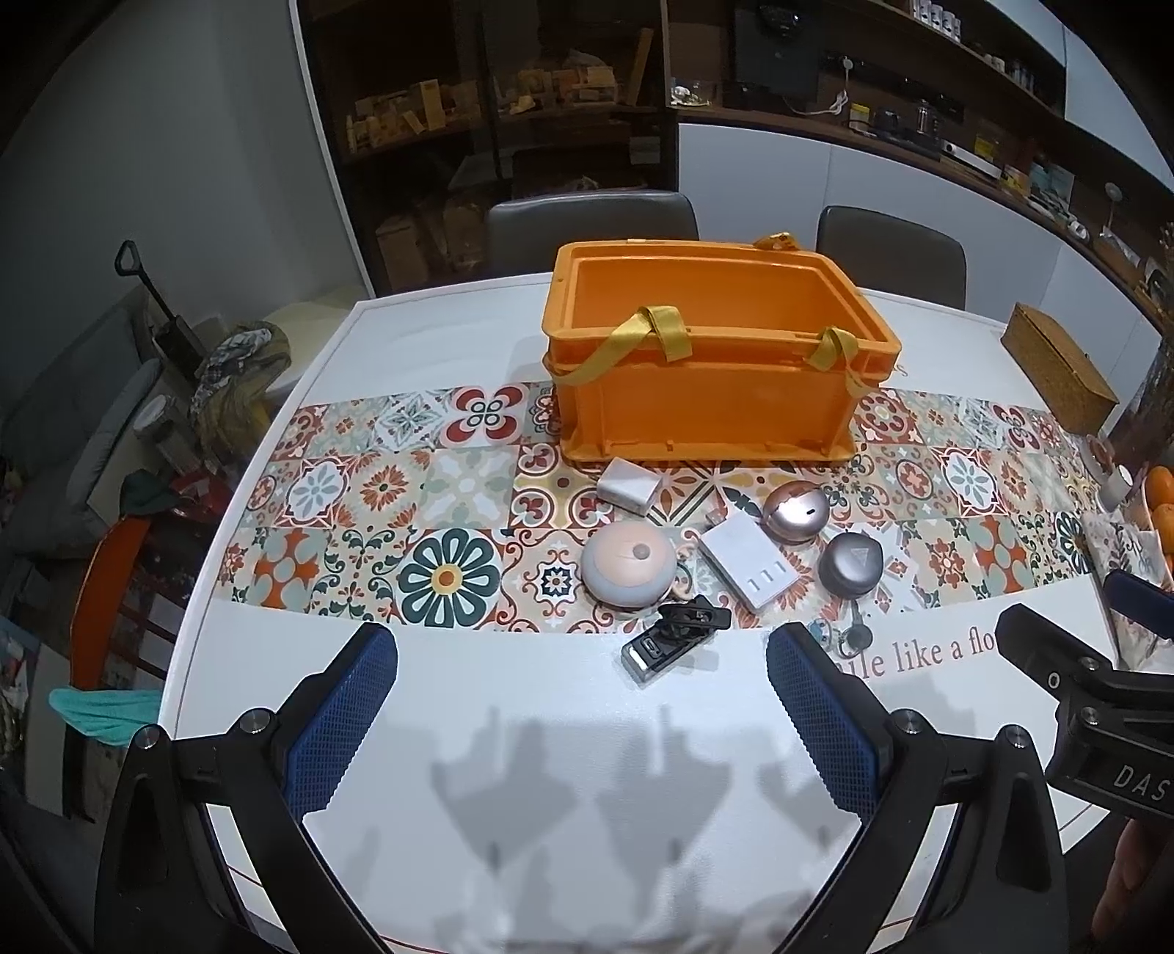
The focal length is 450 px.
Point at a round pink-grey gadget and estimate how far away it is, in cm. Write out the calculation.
Location: (629, 566)
Opposite edges: (578, 564), (676, 564)
Size in the image = 676 - 578 = 98 px
Real size ≈ 7.3 cm
Distance = focal length · real size / size in the image = 450 · 7.3 / 98 = 33.5 cm
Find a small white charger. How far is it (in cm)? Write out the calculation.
Location: (628, 481)
Opposite edges: (602, 474), (655, 498)
Size in the image = √((655 - 602)² + (498 - 474)²) = 58 px
Real size ≈ 4.9 cm
Distance = focal length · real size / size in the image = 450 · 4.9 / 58 = 38.0 cm
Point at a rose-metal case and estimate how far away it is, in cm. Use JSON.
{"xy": [797, 511], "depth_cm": 34.0}
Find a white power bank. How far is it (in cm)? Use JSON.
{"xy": [749, 562], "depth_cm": 32.9}
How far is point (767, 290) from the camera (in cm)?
42.7
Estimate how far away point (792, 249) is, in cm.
39.5
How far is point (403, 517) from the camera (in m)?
0.40
